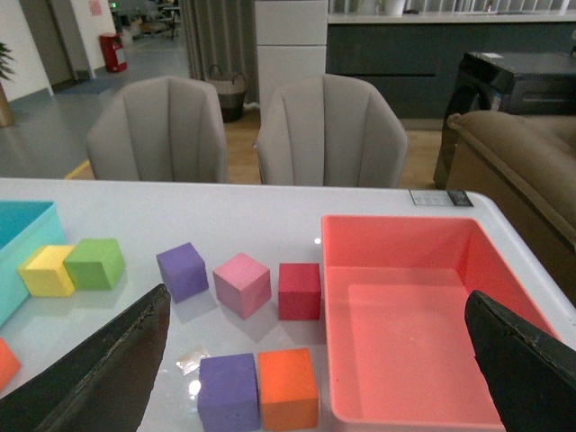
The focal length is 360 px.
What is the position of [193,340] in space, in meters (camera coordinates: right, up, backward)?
(-0.137, -0.174, -0.515)

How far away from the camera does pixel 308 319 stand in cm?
53.8

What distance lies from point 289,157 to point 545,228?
0.788 meters

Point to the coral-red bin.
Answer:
[396,220]

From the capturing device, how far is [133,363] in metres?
0.079

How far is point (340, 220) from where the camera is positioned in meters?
0.586

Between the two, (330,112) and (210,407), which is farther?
(330,112)

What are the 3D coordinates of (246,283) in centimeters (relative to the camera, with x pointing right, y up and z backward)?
(-6.1, -9.1, -52.1)

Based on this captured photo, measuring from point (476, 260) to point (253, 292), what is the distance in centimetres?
35.1

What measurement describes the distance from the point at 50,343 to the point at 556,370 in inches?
23.85

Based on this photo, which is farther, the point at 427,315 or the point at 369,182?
the point at 369,182

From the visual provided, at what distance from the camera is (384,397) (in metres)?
0.432

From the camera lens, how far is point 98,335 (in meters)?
0.077

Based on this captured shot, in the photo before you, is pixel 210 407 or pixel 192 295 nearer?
pixel 210 407

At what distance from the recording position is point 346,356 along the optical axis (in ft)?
1.583

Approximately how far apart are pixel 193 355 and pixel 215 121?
2.509 ft

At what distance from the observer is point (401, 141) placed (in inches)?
39.75

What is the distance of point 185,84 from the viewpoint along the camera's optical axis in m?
1.085
